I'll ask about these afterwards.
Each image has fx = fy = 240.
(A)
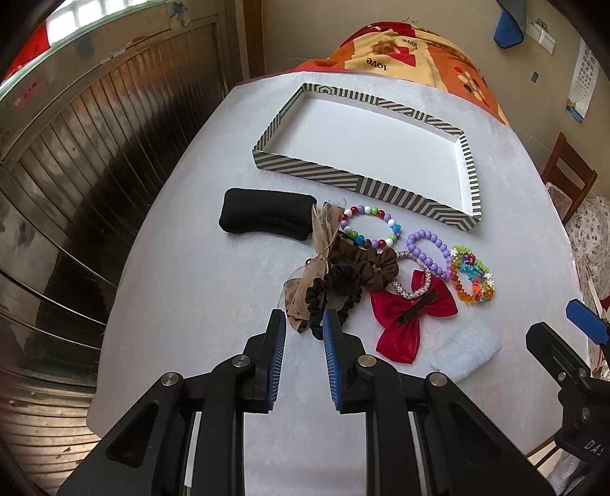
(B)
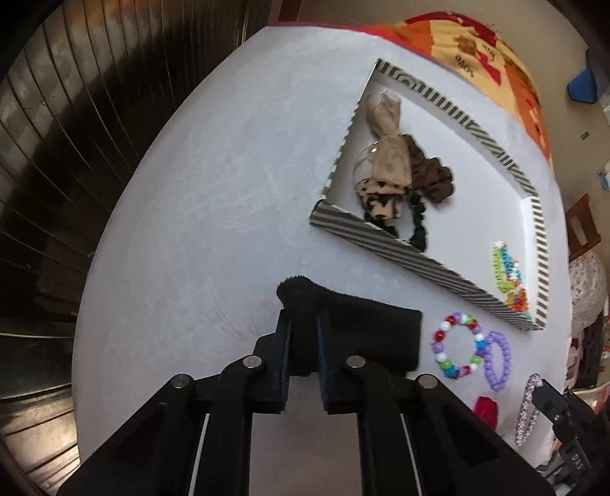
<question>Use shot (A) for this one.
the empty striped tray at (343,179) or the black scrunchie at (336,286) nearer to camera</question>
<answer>the black scrunchie</answer>
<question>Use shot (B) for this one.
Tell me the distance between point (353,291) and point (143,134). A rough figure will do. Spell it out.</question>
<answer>thirty-four centimetres</answer>
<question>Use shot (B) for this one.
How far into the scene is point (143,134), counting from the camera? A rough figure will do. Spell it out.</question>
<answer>twenty-four centimetres</answer>
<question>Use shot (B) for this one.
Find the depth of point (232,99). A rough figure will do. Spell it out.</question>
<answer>eighteen centimetres</answer>
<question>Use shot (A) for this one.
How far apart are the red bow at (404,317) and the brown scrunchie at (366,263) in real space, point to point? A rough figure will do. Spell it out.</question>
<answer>seven centimetres</answer>
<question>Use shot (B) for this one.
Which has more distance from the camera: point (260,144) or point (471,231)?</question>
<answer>point (471,231)</answer>
